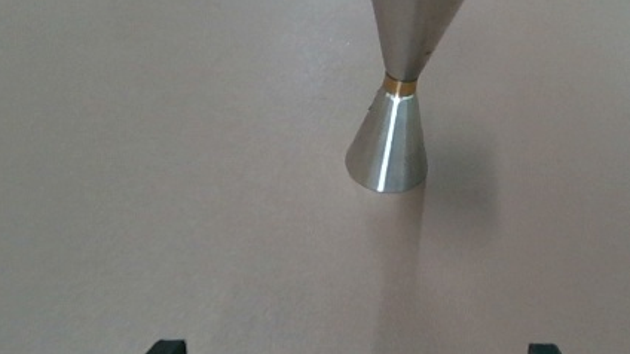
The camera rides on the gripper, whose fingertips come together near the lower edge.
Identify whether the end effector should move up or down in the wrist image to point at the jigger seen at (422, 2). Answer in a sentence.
As shown by the wrist cam, the gripper reaches the jigger in aim by moving up.

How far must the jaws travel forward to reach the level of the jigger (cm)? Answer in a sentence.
To be level with the jigger, the gripper must still advance 5.0 cm.

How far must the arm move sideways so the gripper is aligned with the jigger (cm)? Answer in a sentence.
Centering the tool tip on the jigger calls for a sideways translation of 2.0 cm to the right.

